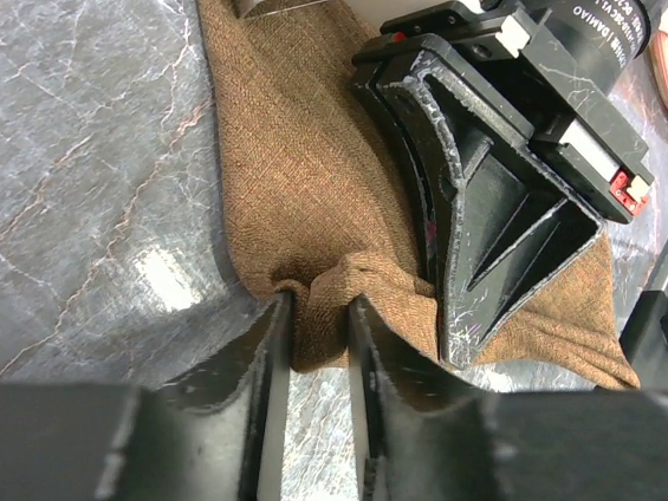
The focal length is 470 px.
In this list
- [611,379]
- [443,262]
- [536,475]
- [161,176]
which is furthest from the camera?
[611,379]

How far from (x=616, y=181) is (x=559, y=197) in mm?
18

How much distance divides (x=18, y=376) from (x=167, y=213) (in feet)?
0.191

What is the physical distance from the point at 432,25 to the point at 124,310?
126 millimetres

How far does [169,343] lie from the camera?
0.454 feet

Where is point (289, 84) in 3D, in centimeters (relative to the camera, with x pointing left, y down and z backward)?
(1.6, -6.1, -16.8)

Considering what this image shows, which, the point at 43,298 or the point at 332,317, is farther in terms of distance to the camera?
the point at 332,317

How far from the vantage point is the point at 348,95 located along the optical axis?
182mm

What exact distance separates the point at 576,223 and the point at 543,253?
0.017m

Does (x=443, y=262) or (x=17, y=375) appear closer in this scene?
(x=17, y=375)

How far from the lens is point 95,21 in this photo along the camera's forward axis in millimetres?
133

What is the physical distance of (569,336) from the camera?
0.246 metres

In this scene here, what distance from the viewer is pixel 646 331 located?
34.8cm

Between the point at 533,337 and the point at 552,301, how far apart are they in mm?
25

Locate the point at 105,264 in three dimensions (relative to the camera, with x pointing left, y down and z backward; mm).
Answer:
(65, 4, -129)

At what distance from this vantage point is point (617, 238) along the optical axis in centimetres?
33.6

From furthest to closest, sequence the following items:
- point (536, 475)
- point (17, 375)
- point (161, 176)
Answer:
1. point (161, 176)
2. point (17, 375)
3. point (536, 475)

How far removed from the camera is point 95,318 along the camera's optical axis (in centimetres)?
12.7

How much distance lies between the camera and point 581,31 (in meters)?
0.146

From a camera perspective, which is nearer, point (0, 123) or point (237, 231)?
point (0, 123)

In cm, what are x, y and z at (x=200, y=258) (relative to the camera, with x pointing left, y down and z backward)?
(4.2, 0.2, -14.7)

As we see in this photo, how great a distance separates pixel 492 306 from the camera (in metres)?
0.189

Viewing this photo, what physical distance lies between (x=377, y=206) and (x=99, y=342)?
0.108 metres
